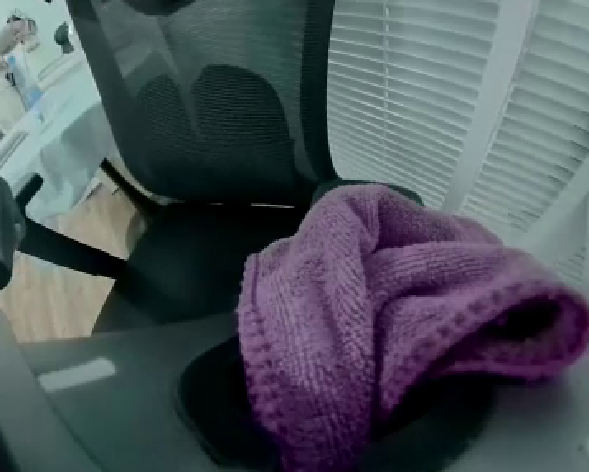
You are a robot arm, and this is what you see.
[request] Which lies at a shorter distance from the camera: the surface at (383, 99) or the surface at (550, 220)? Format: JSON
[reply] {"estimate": "surface at (550, 220)"}
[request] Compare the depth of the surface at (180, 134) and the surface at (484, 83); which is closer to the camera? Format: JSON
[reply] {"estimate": "surface at (484, 83)"}
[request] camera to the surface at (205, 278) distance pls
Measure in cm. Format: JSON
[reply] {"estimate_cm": 47.5}
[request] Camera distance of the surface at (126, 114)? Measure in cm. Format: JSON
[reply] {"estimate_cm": 40.0}
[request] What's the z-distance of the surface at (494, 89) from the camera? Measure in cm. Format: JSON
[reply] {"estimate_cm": 19.7}
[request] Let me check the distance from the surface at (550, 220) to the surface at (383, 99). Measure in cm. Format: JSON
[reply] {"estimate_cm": 32.2}
